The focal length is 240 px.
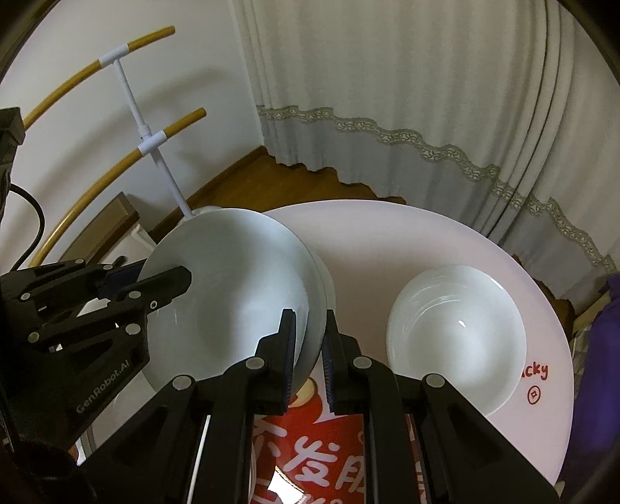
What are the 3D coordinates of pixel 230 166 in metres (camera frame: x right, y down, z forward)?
(-0.513, -0.632, 1.540)

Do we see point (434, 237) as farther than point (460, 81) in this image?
No

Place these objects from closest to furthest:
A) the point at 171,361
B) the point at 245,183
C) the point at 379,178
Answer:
the point at 171,361 → the point at 379,178 → the point at 245,183

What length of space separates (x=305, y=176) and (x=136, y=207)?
106.8 cm

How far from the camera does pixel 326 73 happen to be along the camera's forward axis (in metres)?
0.869

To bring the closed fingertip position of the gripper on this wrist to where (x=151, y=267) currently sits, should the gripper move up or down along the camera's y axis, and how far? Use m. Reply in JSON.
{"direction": "up", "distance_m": 0.030}

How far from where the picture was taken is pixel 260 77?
106.5 centimetres

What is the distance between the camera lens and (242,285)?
0.498ft

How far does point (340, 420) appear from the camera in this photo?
16.1 centimetres

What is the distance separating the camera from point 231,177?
1555mm

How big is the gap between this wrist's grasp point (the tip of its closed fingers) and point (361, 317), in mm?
97

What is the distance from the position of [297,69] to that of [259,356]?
1.286 metres

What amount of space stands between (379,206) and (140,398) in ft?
1.125

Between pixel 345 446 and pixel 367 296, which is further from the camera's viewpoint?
pixel 367 296

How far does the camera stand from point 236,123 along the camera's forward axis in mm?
1386

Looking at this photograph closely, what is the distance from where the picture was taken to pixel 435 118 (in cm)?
72.6

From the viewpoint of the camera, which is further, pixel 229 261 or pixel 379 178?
pixel 379 178

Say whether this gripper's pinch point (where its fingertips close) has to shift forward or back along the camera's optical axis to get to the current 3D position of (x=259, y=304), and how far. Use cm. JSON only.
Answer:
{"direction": "forward", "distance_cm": 2.1}

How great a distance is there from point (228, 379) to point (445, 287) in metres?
0.163

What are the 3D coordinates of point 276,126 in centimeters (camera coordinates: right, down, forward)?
(-16.9, -78.5, 129.7)

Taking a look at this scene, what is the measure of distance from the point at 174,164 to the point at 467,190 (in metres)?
1.570

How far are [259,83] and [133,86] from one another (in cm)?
73.4

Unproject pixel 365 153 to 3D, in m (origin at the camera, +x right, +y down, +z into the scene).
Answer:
(0.316, -0.530, 1.124)

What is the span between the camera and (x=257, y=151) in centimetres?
162.2

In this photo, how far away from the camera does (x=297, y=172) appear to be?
1.512 metres

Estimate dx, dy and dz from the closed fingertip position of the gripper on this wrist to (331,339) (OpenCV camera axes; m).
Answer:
(0.010, -0.004, -0.042)

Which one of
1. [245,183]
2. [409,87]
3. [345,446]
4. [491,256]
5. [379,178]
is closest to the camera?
[345,446]
